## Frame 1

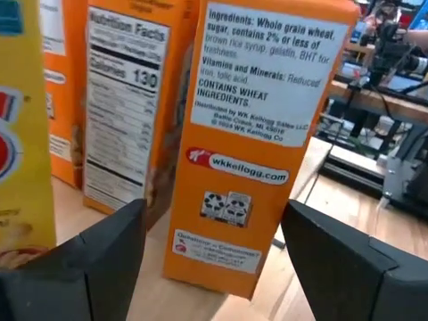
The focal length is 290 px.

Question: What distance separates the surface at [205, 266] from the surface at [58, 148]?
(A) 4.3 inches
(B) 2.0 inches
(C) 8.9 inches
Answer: (A)

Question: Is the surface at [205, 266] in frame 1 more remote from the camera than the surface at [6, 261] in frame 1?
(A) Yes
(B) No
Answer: (A)

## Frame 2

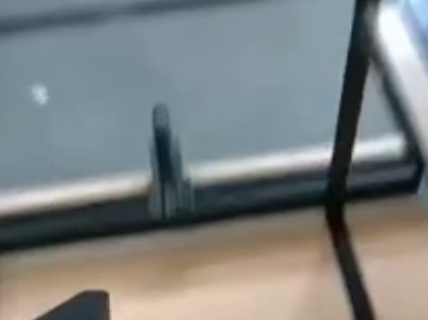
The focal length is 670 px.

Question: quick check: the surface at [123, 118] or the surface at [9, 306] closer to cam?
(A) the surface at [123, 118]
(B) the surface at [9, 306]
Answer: (B)

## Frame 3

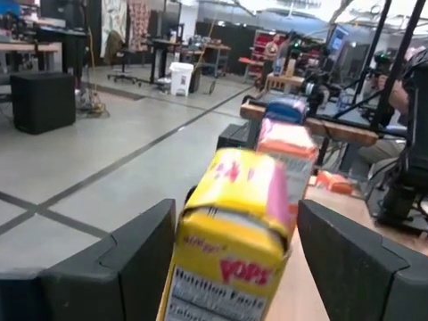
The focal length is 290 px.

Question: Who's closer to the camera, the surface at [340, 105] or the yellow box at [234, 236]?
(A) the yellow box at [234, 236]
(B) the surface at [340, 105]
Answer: (A)

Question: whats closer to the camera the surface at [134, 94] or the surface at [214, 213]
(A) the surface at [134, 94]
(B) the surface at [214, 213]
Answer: (B)

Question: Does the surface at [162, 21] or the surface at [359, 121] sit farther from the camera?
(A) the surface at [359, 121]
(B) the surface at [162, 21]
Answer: (B)

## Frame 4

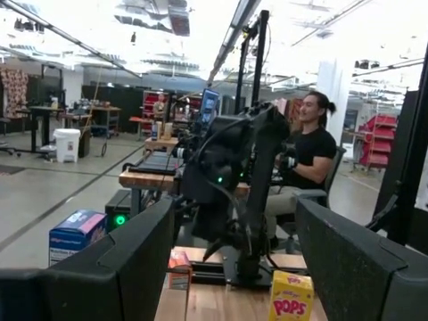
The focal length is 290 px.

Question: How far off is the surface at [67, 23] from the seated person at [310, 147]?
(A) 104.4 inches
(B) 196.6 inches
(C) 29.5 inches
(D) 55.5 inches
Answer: (B)

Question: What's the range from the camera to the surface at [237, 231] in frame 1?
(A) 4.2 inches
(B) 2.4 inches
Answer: (A)

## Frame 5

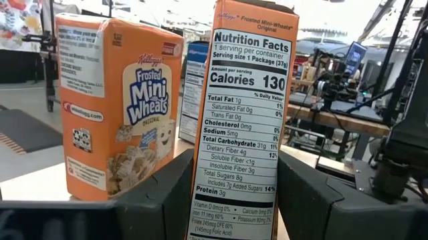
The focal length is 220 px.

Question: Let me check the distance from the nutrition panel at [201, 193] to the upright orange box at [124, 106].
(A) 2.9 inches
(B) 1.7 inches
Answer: (A)

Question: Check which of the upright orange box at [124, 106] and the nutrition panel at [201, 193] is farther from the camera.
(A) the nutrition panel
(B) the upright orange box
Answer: (B)

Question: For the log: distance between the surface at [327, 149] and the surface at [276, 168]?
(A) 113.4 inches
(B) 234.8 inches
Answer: (A)

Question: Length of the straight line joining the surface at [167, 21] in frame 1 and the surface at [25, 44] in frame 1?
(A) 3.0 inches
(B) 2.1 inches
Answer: (B)

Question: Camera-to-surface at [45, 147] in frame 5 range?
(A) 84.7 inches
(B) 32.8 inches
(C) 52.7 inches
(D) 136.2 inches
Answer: (A)

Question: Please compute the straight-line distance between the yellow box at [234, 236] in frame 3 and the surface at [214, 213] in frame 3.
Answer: 0.4 inches.

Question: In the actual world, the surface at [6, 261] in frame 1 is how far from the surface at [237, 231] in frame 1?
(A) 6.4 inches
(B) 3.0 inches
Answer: (B)

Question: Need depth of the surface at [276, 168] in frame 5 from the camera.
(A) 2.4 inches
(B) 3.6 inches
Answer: (B)

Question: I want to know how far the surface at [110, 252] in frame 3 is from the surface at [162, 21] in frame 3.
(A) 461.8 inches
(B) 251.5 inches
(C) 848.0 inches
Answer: (B)

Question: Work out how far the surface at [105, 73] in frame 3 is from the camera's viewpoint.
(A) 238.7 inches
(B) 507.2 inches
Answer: (A)

